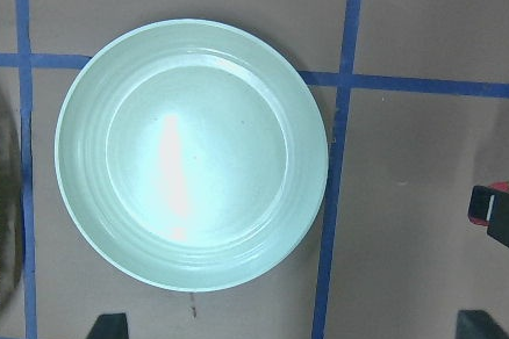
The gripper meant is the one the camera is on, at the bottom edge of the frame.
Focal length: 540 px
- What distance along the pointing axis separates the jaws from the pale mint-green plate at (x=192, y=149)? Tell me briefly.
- The pale mint-green plate at (x=192, y=149): 25.6 cm.
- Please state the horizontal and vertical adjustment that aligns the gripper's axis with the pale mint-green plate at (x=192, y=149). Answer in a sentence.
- Jog 6.2 cm left and 1.9 cm up.
